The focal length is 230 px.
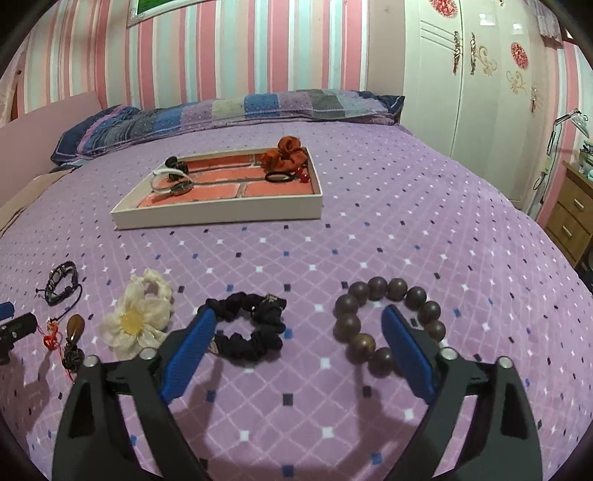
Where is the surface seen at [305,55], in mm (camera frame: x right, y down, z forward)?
(59, -1333, 1221)

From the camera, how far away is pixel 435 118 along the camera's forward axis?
972 mm

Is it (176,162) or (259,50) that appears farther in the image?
(259,50)

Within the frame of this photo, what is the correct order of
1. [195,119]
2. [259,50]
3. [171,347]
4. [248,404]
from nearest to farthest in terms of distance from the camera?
[171,347]
[248,404]
[195,119]
[259,50]

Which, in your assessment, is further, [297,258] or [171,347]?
[297,258]

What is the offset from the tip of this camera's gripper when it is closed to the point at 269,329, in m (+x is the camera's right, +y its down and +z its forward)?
(-0.018, 0.018, 0.008)

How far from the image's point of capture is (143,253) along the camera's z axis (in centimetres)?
24.5

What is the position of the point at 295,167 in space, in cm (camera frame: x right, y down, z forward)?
(-0.2, -14.4, 42.2)

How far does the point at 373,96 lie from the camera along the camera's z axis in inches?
45.37

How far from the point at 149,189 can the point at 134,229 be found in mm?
138

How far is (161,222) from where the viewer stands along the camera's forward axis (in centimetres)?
28.8

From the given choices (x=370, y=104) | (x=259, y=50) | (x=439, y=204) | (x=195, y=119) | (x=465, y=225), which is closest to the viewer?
(x=465, y=225)

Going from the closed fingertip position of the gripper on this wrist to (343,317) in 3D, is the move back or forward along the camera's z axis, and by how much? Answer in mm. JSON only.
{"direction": "forward", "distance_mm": 29}

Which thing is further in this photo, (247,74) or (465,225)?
(247,74)

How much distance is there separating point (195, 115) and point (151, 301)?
3.534 ft

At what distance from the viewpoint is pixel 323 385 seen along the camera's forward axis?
12.9cm

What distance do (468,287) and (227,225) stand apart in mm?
301

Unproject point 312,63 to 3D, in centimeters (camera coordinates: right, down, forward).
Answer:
(11.5, -128.3, 126.3)

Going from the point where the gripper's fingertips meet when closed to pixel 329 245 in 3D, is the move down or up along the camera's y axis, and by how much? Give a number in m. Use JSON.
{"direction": "up", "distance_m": 0.033}

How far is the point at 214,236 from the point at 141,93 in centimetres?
191.4

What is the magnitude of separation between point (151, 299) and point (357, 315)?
169 millimetres

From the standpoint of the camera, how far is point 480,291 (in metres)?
0.18

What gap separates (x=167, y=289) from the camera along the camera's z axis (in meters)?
0.18

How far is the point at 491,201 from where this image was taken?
360 mm

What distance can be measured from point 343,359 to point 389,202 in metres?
0.27

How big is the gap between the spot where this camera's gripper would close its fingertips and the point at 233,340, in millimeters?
52

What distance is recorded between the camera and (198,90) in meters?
1.31
